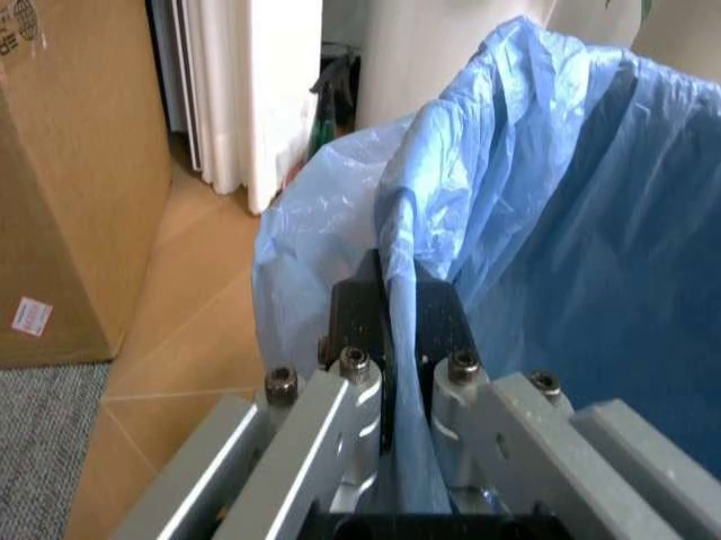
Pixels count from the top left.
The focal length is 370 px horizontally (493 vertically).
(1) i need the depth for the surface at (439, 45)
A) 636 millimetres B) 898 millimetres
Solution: A) 636 millimetres
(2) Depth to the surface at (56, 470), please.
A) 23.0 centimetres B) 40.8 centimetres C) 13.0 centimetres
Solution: B) 40.8 centimetres
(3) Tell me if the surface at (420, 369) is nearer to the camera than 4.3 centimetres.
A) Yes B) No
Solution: B) No
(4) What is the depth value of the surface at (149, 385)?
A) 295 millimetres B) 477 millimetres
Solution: B) 477 millimetres
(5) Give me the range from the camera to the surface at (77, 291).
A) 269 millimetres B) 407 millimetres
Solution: B) 407 millimetres
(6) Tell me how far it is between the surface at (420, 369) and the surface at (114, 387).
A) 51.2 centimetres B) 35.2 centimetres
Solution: A) 51.2 centimetres
